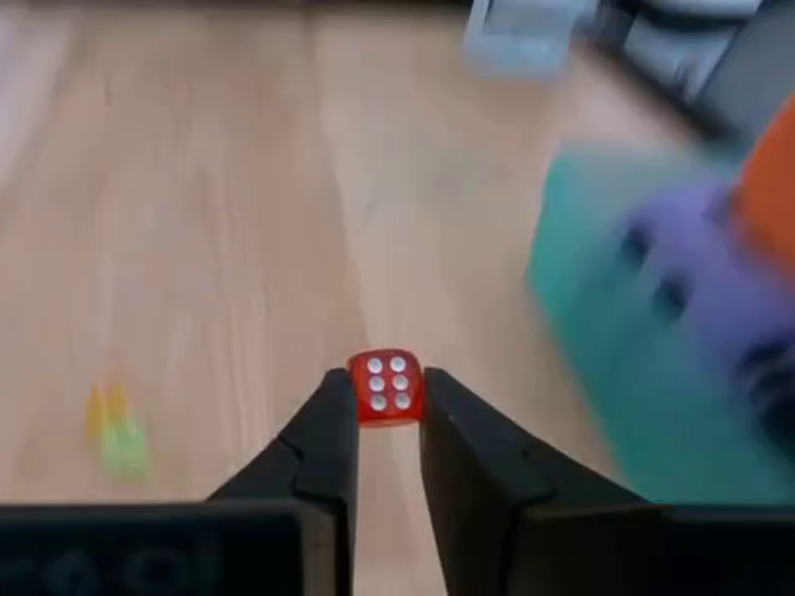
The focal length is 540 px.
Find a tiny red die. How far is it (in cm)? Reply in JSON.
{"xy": [383, 370], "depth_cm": 10.2}
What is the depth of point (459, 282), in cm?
28.6
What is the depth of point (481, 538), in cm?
6.8
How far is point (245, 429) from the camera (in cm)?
21.2
